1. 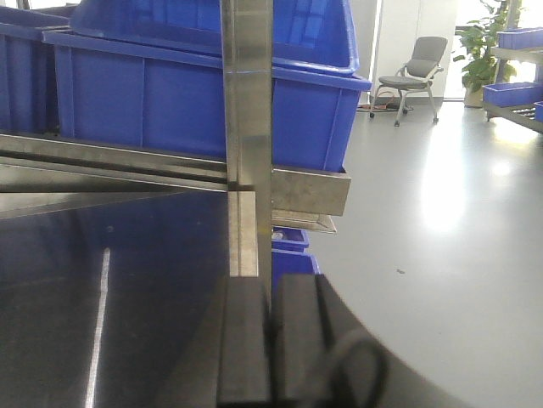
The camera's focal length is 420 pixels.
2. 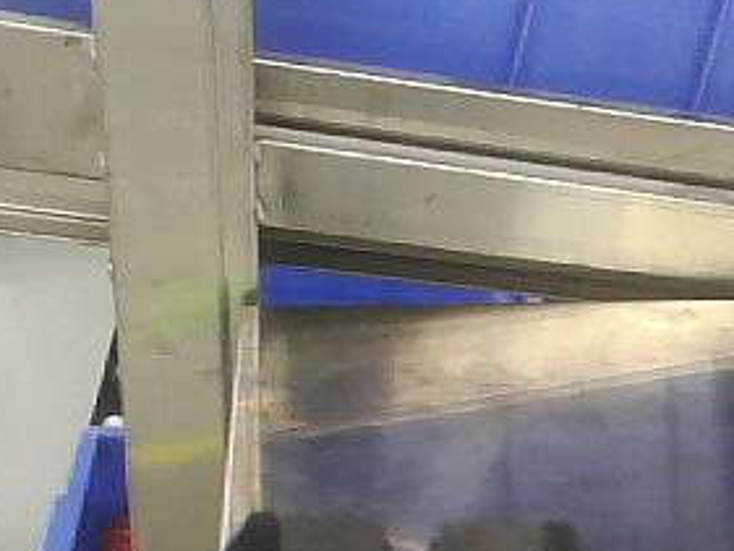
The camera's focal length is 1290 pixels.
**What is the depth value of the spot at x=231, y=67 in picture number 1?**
Approximately 55.3 cm.

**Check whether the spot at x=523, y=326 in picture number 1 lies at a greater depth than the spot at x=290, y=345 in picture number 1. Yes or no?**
Yes.

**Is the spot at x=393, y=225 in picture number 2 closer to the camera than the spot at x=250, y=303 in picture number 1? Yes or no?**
No.

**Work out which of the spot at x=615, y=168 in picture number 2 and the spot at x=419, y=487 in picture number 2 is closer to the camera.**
The spot at x=419, y=487 in picture number 2.

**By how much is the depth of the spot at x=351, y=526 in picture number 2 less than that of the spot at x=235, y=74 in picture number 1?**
44.4 cm.

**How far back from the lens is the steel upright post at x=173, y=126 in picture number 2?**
Approximately 56.3 cm.

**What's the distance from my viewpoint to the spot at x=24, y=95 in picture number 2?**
Approximately 58.8 cm.

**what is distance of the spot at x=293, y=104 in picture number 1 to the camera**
Approximately 62.4 cm.

